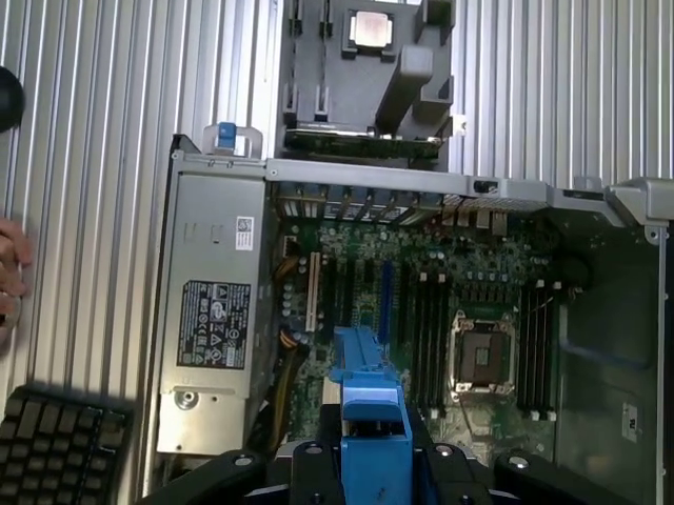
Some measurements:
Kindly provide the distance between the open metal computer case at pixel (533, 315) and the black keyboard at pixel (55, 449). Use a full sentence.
The open metal computer case at pixel (533, 315) and the black keyboard at pixel (55, 449) sit about 21.0 in from each other.

